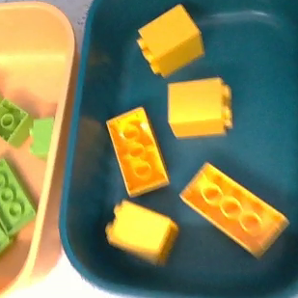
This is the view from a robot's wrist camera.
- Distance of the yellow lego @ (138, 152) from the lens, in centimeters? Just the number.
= 29.4
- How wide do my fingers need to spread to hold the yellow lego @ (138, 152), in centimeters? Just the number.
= 3.3
